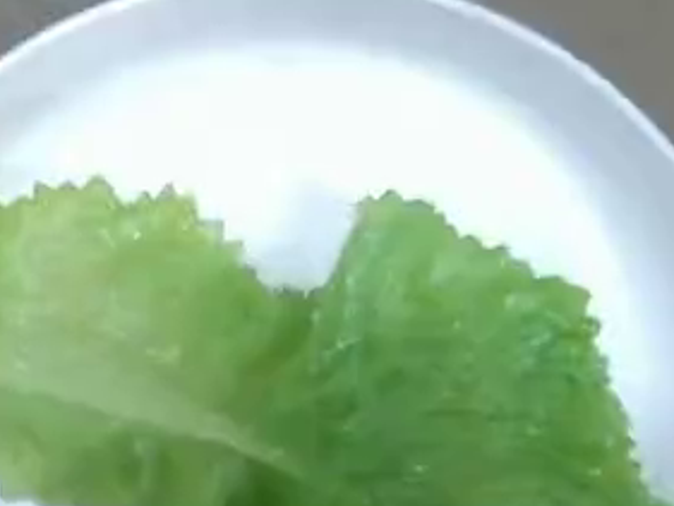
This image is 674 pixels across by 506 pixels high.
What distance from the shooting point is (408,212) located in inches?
7.21

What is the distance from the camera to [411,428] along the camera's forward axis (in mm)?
176

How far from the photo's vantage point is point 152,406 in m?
0.169

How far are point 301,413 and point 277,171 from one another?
0.047 metres

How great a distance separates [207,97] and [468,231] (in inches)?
2.24

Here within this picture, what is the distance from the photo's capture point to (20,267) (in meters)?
0.169

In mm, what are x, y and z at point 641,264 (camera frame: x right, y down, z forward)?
(59, 3, 188)

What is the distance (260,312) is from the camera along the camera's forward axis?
0.582 feet

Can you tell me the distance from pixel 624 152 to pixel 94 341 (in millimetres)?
105

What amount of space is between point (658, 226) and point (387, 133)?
0.055 metres

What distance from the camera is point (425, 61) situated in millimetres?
179

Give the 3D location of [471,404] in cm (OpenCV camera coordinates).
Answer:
(2.6, 2.9, 18.0)

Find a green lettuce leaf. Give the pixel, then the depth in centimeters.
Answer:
[293, 478], 17.1 centimeters

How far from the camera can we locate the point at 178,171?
0.180 m

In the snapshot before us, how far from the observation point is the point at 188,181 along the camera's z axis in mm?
180

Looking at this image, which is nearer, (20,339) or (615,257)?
(20,339)
